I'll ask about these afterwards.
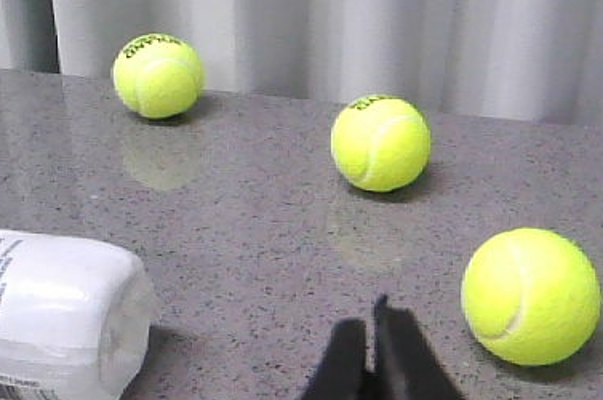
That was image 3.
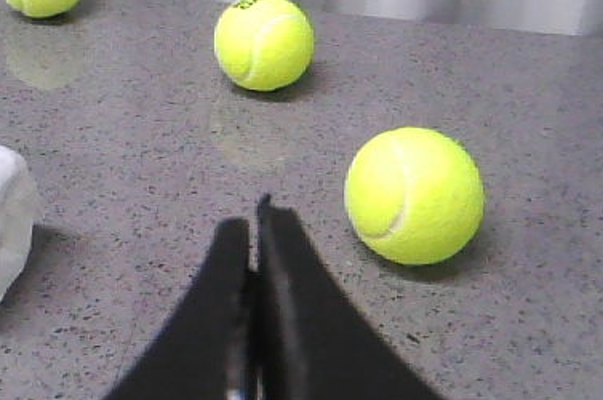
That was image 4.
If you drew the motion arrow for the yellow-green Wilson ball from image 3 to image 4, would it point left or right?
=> left
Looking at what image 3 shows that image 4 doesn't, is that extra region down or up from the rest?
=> up
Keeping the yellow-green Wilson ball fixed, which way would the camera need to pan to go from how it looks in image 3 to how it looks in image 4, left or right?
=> right
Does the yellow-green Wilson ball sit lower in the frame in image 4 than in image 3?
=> no
